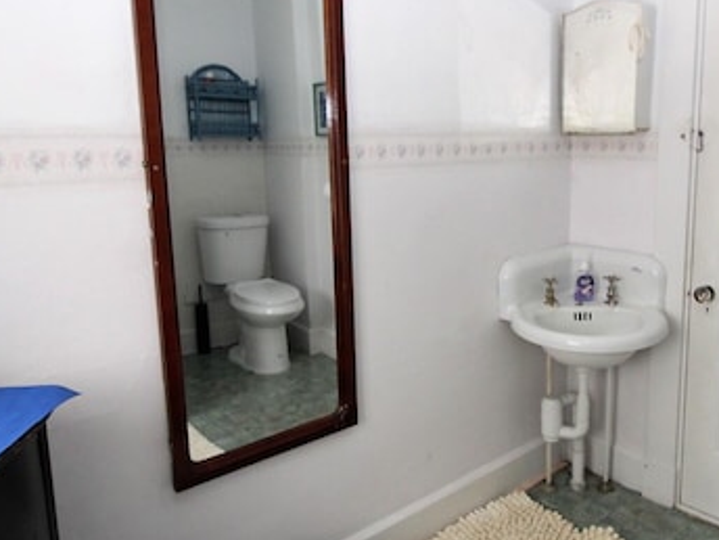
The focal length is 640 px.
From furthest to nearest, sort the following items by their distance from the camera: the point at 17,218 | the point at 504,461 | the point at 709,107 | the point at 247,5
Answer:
the point at 504,461
the point at 709,107
the point at 247,5
the point at 17,218

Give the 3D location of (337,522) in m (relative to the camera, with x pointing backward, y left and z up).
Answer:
(-1.92, 0.06, -0.74)

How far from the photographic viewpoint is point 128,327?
1471 mm

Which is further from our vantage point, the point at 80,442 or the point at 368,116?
the point at 368,116

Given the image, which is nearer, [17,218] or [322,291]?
[17,218]

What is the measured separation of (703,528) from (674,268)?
0.90 metres

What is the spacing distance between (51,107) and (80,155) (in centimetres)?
10

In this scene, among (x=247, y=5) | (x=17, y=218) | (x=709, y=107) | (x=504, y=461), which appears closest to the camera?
(x=17, y=218)

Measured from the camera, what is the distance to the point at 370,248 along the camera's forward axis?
1.87m

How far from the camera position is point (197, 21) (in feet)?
4.93

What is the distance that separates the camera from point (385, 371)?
6.47 ft

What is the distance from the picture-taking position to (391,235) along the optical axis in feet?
6.27

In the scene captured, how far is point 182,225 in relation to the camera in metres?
1.51

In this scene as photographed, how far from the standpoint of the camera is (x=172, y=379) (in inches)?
59.9

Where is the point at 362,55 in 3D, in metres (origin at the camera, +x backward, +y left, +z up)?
(-1.77, -0.01, 0.59)

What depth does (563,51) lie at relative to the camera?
2.21 m

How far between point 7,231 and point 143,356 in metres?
0.37

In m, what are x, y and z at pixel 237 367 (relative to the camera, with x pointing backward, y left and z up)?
(-1.67, 0.30, -0.24)

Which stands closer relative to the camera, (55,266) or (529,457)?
(55,266)

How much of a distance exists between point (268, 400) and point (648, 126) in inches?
59.7

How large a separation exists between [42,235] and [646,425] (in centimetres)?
202

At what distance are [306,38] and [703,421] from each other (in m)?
1.79

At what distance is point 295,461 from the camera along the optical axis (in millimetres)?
1799
